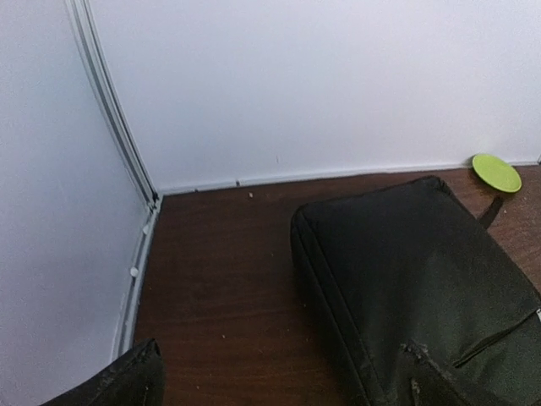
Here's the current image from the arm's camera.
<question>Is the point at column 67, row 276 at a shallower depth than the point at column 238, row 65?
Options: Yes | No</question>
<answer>Yes</answer>
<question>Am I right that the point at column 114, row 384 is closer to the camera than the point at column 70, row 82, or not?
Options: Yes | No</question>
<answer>Yes</answer>
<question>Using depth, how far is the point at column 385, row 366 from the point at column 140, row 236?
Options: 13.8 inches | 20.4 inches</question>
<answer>20.4 inches</answer>
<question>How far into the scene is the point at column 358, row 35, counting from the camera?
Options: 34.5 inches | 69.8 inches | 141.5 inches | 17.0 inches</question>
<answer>17.0 inches</answer>
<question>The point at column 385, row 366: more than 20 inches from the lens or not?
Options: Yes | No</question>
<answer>No</answer>
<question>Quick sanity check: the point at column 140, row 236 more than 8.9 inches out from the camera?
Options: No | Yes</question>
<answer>Yes</answer>
